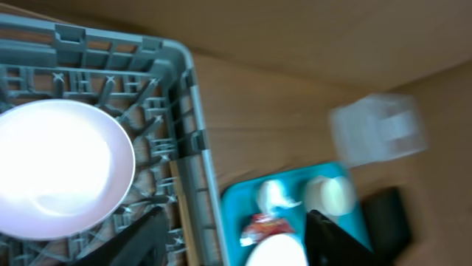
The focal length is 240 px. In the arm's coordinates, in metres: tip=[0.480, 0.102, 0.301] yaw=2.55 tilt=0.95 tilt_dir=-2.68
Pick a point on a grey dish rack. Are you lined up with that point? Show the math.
Grey dish rack: at (125, 72)
Going straight down, the gripper lands at: (111, 215)
Gap right in the image: about -0.016 m, ignoring height (the point only appears right of the landing spot because of the viewpoint)
Gap up in the image: about 0.211 m
Image right, in the arm's axes = (cos(yaw), sin(yaw)) = (cos(2.55), sin(2.55)) = (-0.830, 0.558)
Image up, in the arm's axes = (-sin(yaw), cos(yaw)) = (-0.558, -0.830)
Move = gap right * image right + gap up * image up = -0.016 * (-0.830, 0.558) + 0.211 * (-0.558, -0.830) = (-0.104, -0.184) m
New position = tip + move = (0.480, 0.102) + (-0.104, -0.184) = (0.376, -0.082) m
Length of the move = sqrt((-0.104)^2 + (-0.184)^2) = 0.211 m
Lined up (within 0.02 m)? 0.211 >= 0.02, so no
